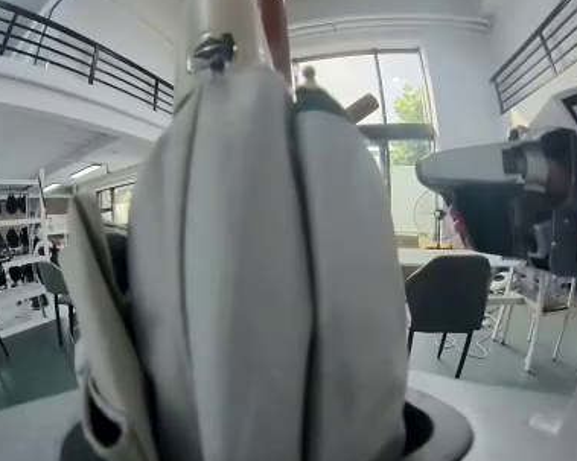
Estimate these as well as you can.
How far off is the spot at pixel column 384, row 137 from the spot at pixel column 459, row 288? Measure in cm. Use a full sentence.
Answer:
A straight line from the spot at pixel column 459, row 288 to the spot at pixel column 384, row 137 would be 390.3 centimetres long.
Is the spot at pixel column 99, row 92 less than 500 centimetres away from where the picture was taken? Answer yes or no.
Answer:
Yes.
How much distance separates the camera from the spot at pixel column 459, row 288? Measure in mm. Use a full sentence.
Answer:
The spot at pixel column 459, row 288 has a depth from the camera of 921 millimetres.
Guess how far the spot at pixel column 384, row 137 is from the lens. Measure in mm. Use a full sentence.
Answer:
The spot at pixel column 384, row 137 appears at a camera distance of 4114 millimetres.
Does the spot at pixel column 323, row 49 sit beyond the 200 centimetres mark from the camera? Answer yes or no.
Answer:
Yes.
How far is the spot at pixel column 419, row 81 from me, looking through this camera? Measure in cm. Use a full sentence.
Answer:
The estimated depth of the spot at pixel column 419, row 81 from the camera is 395.9 centimetres.
